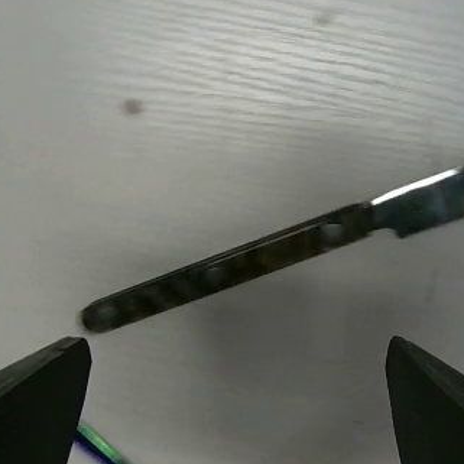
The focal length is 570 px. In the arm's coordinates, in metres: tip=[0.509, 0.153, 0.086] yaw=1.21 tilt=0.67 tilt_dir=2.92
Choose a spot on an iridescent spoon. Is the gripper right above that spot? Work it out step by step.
Iridescent spoon: pixel (94, 444)
Where the gripper would land: (264, 293)
Error right in the image ≈ -0.073 m
Error up in the image ≈ -0.069 m
Image right, in the arm's axes = (cos(yaw), sin(yaw)) = (cos(1.21), sin(1.21)) = (0.353, 0.936)
Image up, in the arm's axes = (-sin(yaw), cos(yaw)) = (-0.936, 0.353)
Move = error right × image right + error up × image up = -0.073 × (0.353, 0.936) + (-0.069) × (-0.936, 0.353) = (0.039, -0.093) m
New position = tip + move = (0.509, 0.153) + (0.039, -0.093) = (0.548, 0.060) m
Length of the move = √(0.039² + (-0.093)²) = 0.101 m
Lined up (within 0.02 m)? 0.101 ≥ 0.02, so no
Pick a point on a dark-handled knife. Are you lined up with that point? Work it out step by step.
Dark-handled knife: pixel (441, 198)
Where the gripper would land: (264, 293)
Error right in the image ≈ 0.063 m
Error up in the image ≈ 0.037 m
Image right, in the arm's axes = (cos(yaw), sin(yaw)) = (cos(1.21), sin(1.21)) = (0.353, 0.936)
Image up, in the arm's axes = (-sin(yaw), cos(yaw)) = (-0.936, 0.353)
Move = error right × image right + error up × image up = 0.063 × (0.353, 0.936) + 0.037 × (-0.936, 0.353) = (-0.012, 0.072) m
New position = tip + move = (0.509, 0.153) + (-0.012, 0.072) = (0.497, 0.225) m
Length of the move = √((-0.012)² + 0.072²) = 0.073 m
Lined up (within 0.02 m)? 0.073 ≥ 0.02, so no
